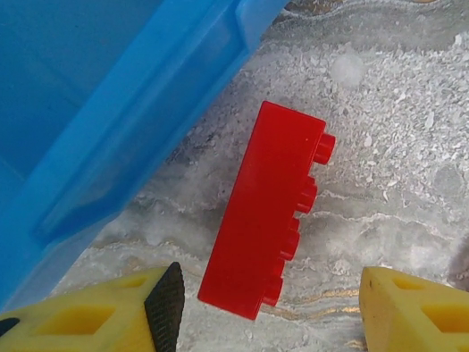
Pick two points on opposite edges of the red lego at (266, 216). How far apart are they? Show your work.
Actual size ≈ 6.3 cm
Edge pixels: (233, 312), (302, 114)
Apparent size = √((302 − 233)² + (312 − 114)²) = 210 px
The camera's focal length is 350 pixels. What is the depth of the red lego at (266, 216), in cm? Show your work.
Distance = focal length × actual size / apparent size = 350 × 6.3 / 210 = 10.5 cm
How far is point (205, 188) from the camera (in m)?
0.136
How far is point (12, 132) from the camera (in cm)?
13.8
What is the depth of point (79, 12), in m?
0.132
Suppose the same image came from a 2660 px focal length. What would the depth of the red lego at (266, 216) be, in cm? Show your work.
Distance = focal length × actual size / apparent size = 2660 × 6.3 / 210 = 79.8 cm
